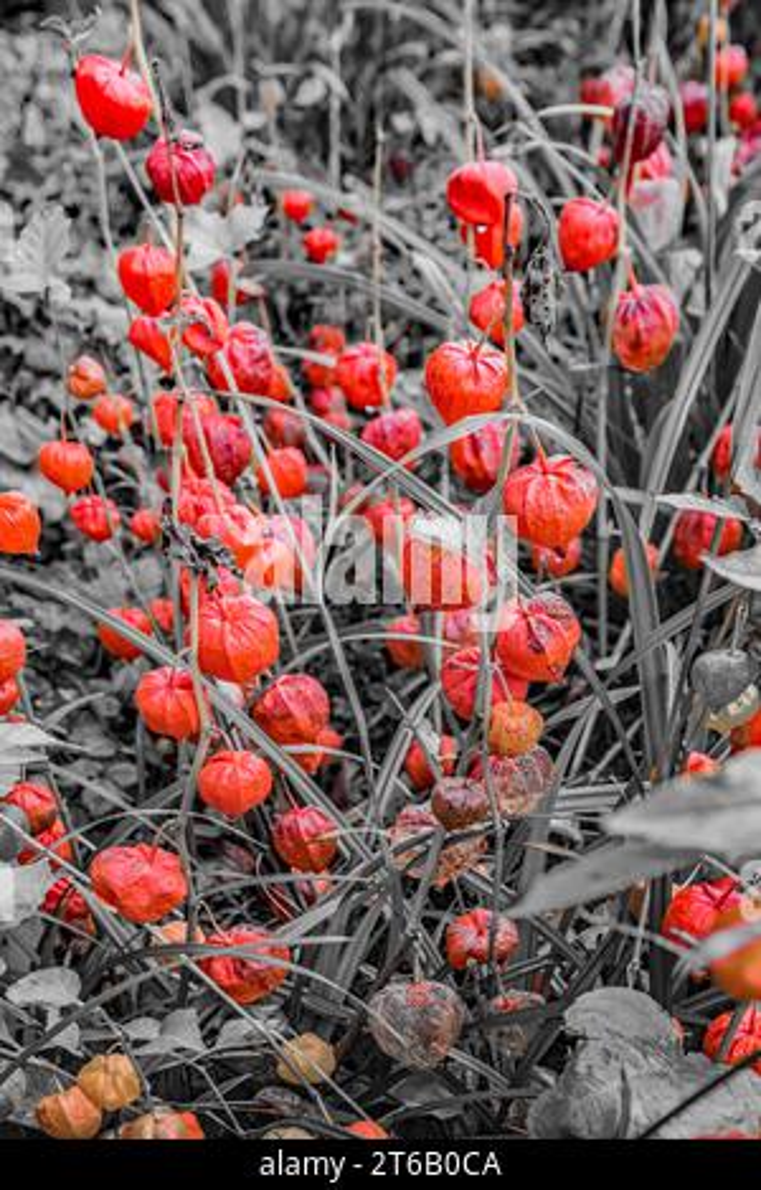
[INFO] the bright red pod near [138, 881] camera depth (centimetres): 125
[INFO] the leaf near [597, 876] z distance from camera (centimetres): 96
[INFO] depth of the spot at pixel [305, 836] (centimetres): 135
[INFO] the spot at pixel [247, 617] distance from lens (centimetres): 127
[INFO] d(the leaf near [597, 876], the bright red pod near [138, 881]) (centimetres): 36
[INFO] the spot at pixel [749, 808]/the spot at pixel [237, 660] farther from lens: spot at pixel [237, 660]
[INFO] Euclidean the spot at pixel [749, 808]–the spot at pixel [305, 836] (centimetres): 48
